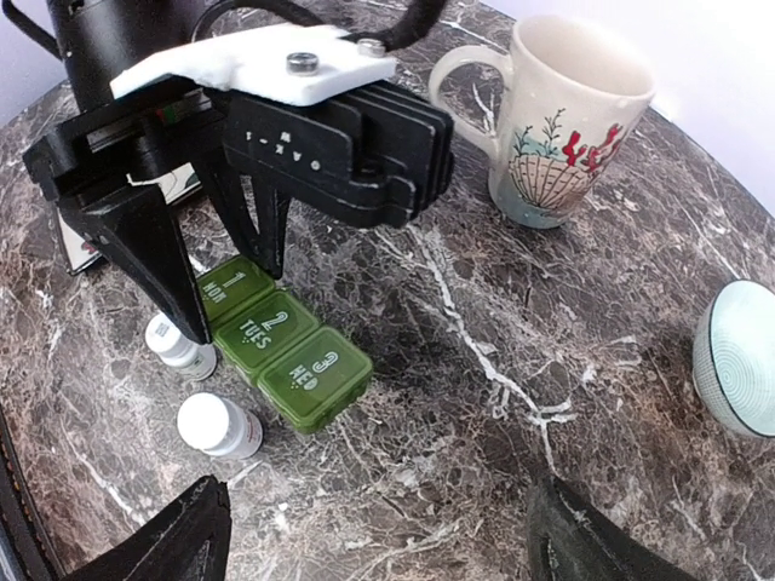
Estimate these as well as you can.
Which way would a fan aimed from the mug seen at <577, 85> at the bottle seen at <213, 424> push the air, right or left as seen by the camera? left
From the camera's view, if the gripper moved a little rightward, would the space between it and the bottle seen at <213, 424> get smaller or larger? larger
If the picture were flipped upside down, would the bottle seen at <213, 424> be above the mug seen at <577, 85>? yes
